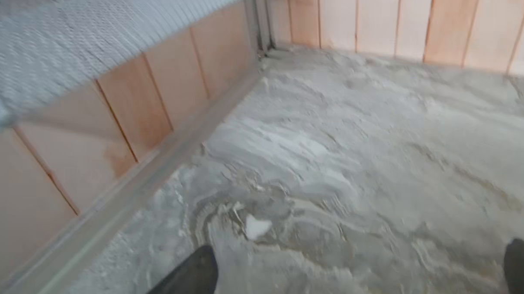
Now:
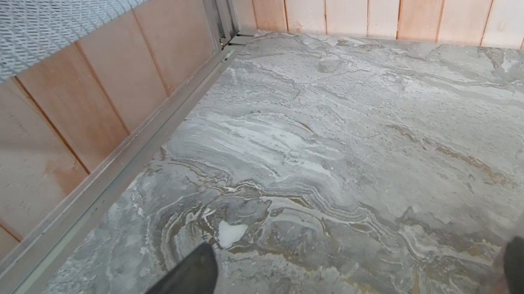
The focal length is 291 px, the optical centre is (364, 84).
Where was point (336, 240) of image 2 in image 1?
[351, 245]
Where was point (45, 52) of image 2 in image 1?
[130, 53]
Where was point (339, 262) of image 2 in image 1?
[352, 266]
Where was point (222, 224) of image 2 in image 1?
[250, 218]
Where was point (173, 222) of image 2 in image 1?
[208, 212]
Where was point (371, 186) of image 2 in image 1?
[387, 199]
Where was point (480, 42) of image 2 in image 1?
[507, 70]
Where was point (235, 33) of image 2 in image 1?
[272, 46]
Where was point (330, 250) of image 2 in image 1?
[345, 253]
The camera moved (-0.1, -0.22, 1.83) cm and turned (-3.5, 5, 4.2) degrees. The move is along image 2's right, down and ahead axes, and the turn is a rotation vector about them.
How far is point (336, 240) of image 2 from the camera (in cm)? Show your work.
Same point in image 1: (351, 245)
Lens distortion: small, but non-square pixels can throw off triangulation
Depth ≈ 20.3 cm
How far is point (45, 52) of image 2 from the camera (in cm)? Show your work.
Same point in image 1: (130, 53)
Lens distortion: small
Corrected for the turn = (130, 53) rotated by (3.5, -5, -4.2) degrees = (80, 51)
Parallax in x = 80 - 45 = 35 px
Pixels from centre = 80 - 364 = -284 px
Depth = (focal length * move right - pixels from centre * move ahead) / parallax = (291 * (-0.1) - (-284) * 1.83) / 35 = (-29.1 - (-519.72)) / 35 = 490.62 / 35 = 14.0 cm
